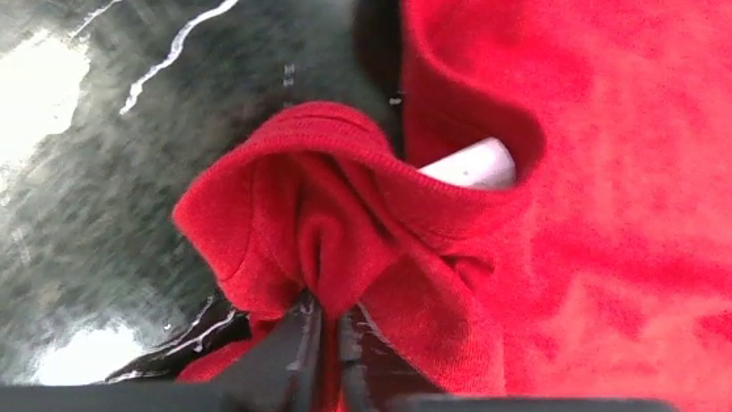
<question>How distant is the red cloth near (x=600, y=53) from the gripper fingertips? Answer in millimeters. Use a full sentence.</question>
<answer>The distance from the fingertips to the red cloth is 108 mm.</answer>
